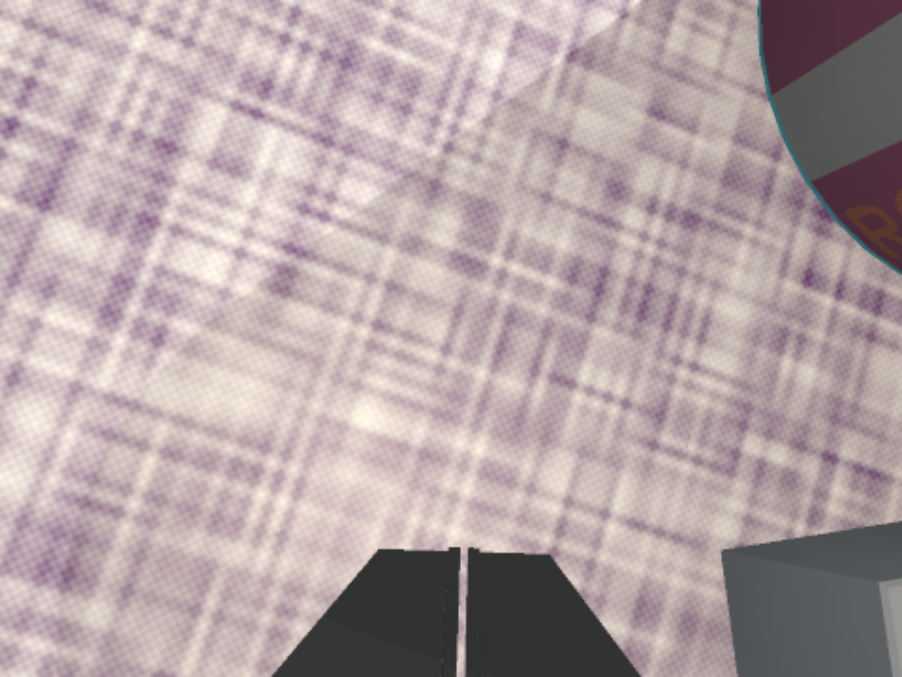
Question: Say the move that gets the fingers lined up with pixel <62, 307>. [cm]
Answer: left 4.7, then up 2.0

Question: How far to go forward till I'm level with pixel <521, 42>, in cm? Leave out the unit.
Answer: 5.3

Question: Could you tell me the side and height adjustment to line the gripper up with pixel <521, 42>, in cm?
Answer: right 0.7, then up 4.6

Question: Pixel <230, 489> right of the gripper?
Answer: Nope.

